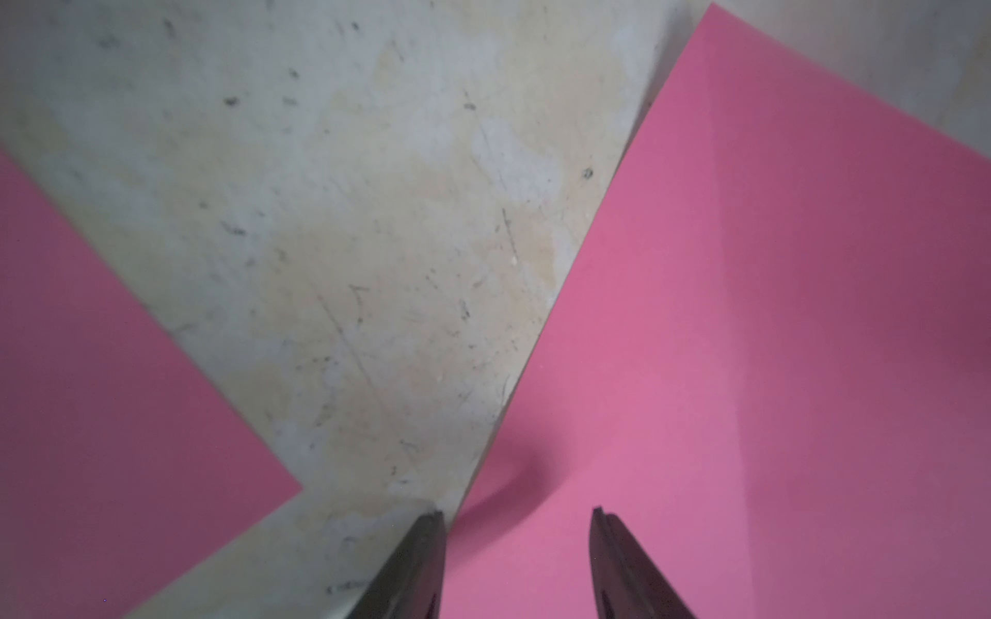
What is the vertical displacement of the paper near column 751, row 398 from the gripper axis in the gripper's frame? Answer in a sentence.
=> Jog 0.8 cm up.
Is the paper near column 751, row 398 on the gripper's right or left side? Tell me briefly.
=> Confirmed: right.
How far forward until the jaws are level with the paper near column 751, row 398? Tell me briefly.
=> About 3.9 cm along the axis.
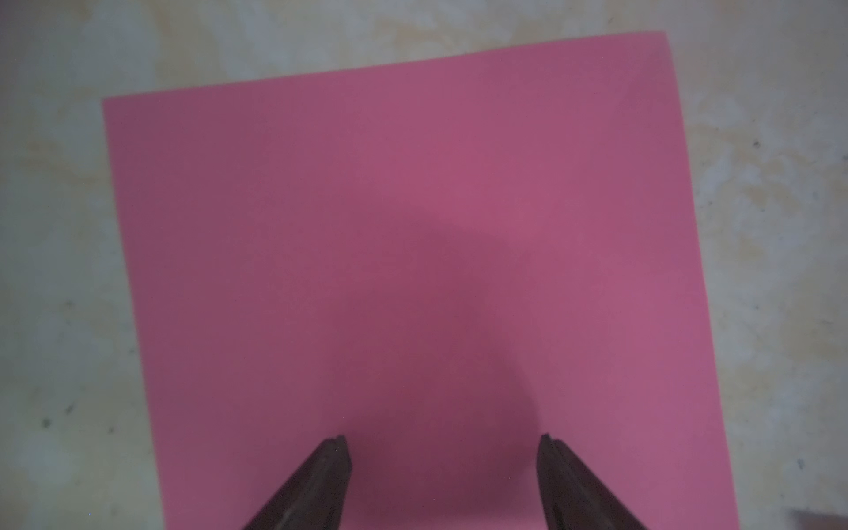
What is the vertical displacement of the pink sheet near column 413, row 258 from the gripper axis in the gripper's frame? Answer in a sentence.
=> Jog 5.0 cm up.
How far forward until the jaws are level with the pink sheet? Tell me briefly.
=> About 2.3 cm along the axis.
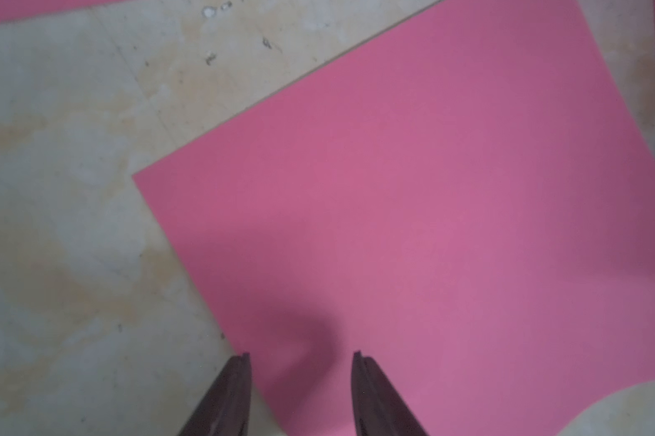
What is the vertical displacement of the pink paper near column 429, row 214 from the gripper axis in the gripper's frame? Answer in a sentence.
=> Jog 3.4 cm up.
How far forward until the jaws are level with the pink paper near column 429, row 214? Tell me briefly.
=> About 3.5 cm along the axis.
